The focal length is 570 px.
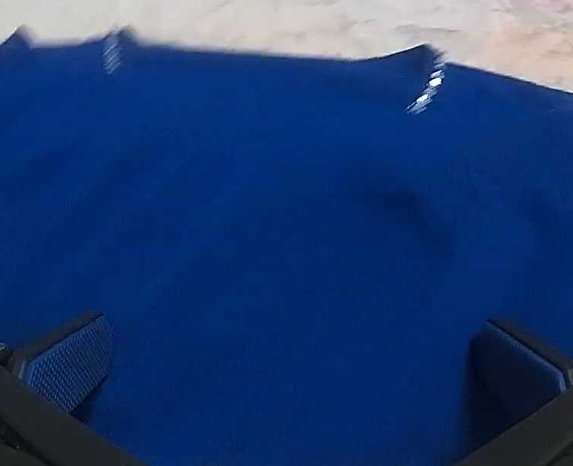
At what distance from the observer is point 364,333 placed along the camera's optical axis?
0.555ft

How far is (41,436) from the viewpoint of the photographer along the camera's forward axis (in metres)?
0.068

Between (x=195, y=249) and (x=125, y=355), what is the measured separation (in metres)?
0.049

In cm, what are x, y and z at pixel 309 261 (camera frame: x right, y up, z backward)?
(0.8, -1.0, -19.4)

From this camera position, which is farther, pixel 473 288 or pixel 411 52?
pixel 411 52

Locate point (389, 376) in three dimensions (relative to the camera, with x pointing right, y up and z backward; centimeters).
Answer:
(2.9, -4.1, -15.6)

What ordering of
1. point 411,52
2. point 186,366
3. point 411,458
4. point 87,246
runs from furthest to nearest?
1. point 411,52
2. point 87,246
3. point 186,366
4. point 411,458

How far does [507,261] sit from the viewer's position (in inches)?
7.21

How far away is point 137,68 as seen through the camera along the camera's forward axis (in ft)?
0.965

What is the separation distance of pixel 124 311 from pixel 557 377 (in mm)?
131

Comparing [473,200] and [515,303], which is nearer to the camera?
[515,303]

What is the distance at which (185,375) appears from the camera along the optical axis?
16.1 cm

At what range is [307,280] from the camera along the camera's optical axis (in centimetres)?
18.7

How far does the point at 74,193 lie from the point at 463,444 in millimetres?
169

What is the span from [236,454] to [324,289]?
63 millimetres

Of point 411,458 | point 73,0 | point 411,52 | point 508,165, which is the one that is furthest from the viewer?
point 73,0

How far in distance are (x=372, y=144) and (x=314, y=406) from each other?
12.6 centimetres

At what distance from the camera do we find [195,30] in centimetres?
33.7

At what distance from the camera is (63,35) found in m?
0.336

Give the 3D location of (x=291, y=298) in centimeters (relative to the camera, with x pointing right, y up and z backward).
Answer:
(0.1, -2.1, -18.3)

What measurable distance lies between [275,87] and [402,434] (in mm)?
187

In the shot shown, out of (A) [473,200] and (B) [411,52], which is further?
(B) [411,52]

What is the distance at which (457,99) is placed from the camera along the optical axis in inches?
10.49
